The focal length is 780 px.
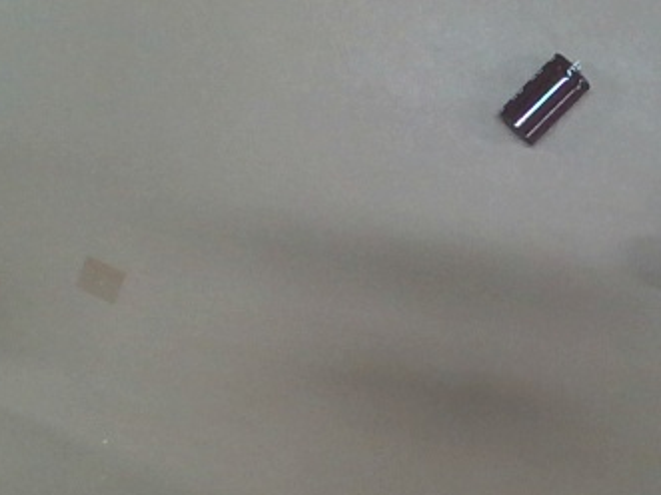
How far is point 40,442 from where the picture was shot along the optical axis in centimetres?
58.1

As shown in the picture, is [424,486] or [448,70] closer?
[448,70]

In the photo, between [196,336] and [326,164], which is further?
[196,336]

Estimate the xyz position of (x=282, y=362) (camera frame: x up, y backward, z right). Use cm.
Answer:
(-7.8, -53.4, -3.1)

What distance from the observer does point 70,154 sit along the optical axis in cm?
54.7

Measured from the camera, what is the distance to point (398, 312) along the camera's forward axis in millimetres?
512

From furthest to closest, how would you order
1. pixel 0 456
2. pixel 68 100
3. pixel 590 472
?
pixel 0 456, pixel 68 100, pixel 590 472

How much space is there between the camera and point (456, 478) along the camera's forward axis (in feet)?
1.700

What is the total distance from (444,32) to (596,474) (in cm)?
30.7

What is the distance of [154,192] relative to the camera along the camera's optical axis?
0.538 m

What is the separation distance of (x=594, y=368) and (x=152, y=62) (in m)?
0.352

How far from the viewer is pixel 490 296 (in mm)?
497

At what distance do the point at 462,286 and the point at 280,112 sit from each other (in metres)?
0.163

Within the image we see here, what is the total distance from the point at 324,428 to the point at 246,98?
226 millimetres

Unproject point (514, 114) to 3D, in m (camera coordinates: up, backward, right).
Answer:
(0.080, -0.457, 0.111)

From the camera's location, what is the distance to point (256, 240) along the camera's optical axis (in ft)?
1.728

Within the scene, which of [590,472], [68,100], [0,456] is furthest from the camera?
[0,456]

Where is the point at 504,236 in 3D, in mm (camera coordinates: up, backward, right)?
(7, -490, 113)

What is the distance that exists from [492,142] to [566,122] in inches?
1.90

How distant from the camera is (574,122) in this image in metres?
0.472

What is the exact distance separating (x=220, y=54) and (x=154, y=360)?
21.2 centimetres

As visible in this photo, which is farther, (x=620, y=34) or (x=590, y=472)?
(x=590, y=472)

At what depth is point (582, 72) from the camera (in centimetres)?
46.7
